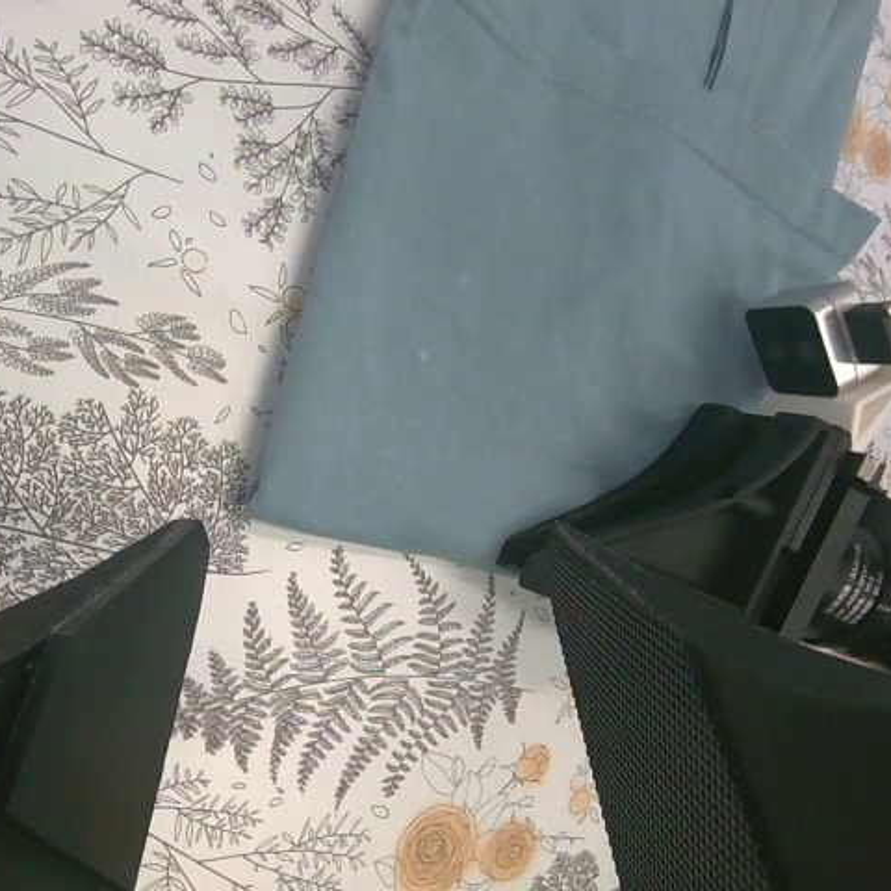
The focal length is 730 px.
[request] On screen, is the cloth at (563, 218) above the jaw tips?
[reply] Yes.
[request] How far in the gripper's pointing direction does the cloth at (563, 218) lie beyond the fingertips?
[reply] The cloth at (563, 218): 7.3in.
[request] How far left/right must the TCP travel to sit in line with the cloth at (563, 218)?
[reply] From here, 3.0in to the right.
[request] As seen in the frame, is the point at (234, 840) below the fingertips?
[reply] Yes.
